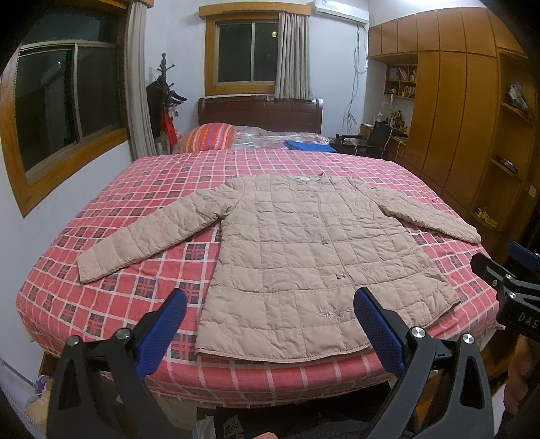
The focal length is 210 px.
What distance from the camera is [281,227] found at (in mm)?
477

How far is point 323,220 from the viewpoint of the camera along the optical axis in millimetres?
511

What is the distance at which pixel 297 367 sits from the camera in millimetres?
247

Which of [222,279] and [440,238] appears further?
[440,238]

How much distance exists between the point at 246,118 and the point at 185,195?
257.7cm

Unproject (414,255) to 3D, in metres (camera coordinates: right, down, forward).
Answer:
(0.344, 0.063, 0.406)

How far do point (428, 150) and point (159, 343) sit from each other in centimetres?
228.1

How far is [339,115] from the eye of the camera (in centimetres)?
269.0

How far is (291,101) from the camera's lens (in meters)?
2.54

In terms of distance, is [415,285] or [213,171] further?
[213,171]

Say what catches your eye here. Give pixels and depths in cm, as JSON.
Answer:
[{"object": "striped pillow", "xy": [207, 136], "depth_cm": 160.9}, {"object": "bed", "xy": [111, 304], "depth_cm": 29.8}]

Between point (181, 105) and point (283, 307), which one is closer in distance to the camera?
point (283, 307)

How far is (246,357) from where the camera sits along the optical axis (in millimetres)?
247

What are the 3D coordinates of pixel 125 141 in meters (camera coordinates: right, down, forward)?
(-1.545, -0.930, 1.647)

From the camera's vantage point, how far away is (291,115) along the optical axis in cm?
266.4

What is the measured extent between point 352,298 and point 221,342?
0.23 m

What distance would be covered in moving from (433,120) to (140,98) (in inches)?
117.93

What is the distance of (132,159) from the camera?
5.993 feet
